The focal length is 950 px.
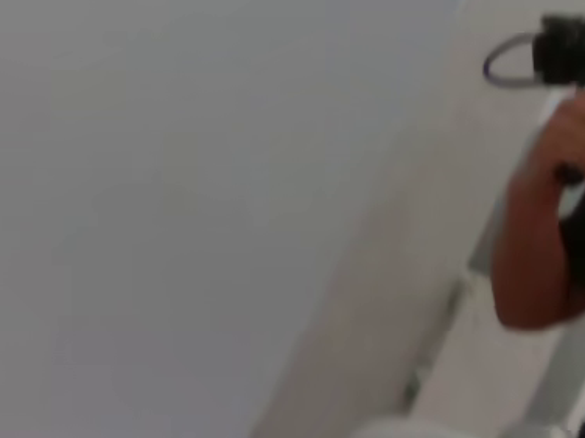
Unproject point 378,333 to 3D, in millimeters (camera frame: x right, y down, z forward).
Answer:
(128, 170, 1421)

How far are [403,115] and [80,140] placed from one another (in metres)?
0.246

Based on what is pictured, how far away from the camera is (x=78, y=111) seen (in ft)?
2.280

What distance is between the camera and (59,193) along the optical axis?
700mm

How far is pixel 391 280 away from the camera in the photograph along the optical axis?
55.65 inches

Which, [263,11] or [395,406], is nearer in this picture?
[263,11]

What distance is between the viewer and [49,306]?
0.709 meters

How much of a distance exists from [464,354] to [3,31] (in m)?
0.941

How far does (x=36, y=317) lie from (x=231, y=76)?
9.19 inches

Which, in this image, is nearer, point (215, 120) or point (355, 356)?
point (215, 120)

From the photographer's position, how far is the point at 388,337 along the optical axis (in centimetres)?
142.5

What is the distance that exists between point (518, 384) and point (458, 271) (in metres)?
0.187

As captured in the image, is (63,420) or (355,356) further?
(355,356)

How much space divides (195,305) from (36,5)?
0.837ft

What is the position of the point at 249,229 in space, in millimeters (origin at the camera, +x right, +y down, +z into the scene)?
(-33, 8, 732)

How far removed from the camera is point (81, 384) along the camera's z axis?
0.722m

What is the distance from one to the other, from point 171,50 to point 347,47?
0.132 metres

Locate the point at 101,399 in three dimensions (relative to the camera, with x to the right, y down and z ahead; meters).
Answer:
(-0.149, 0.142, 0.736)

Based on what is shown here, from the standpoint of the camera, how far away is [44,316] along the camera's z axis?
27.95 inches

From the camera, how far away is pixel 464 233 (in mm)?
1428

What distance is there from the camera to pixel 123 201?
70.7 cm
